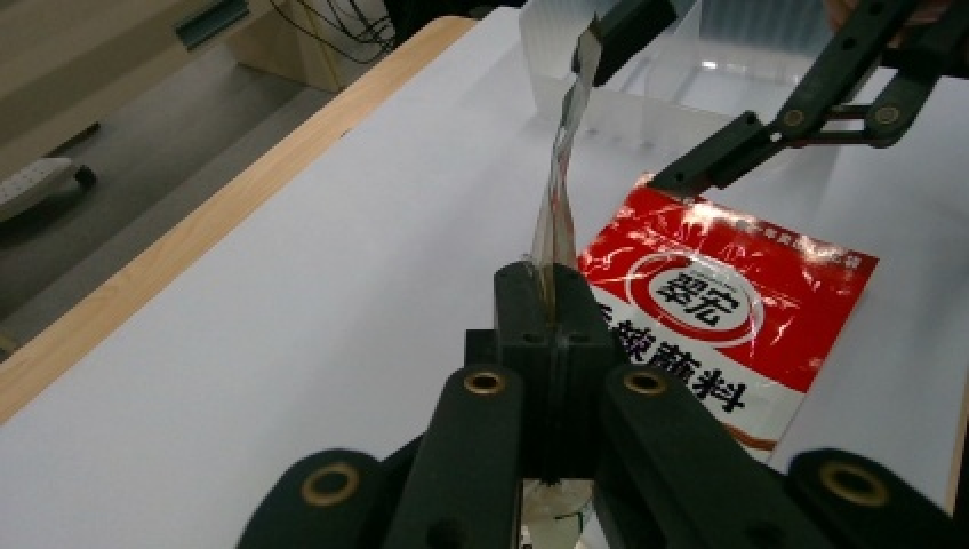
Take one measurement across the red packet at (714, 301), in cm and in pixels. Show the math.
Real size ≈ 15.4 cm
Opposite edges: (597, 236), (820, 360)
Size in pixels = √((820 - 597)² + (360 - 236)²) = 255 px
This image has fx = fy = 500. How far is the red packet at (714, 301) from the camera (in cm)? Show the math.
Distance from the camera = focal length · real size / size in pixels = 500 · 15.4 / 255 = 30.2 cm
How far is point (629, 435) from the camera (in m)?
0.06
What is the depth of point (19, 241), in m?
1.43
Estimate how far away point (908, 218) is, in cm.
33.0
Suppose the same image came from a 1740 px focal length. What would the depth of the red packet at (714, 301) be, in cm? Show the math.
Distance from the camera = focal length · real size / size in pixels = 1740 · 15.4 / 255 = 105.1 cm
